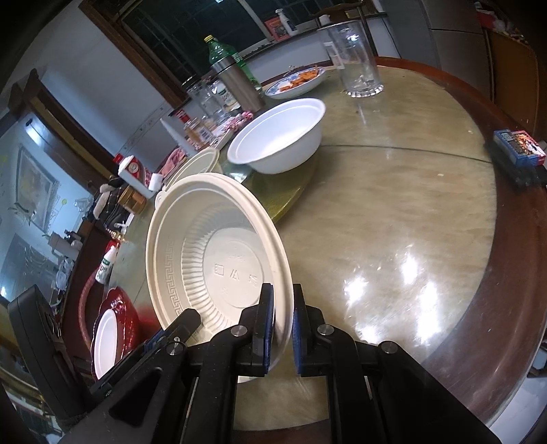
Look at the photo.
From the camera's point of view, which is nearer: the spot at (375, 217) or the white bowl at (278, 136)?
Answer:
spot at (375, 217)
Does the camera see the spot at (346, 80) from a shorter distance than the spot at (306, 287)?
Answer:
No.
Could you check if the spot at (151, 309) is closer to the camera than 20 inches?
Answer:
Yes.
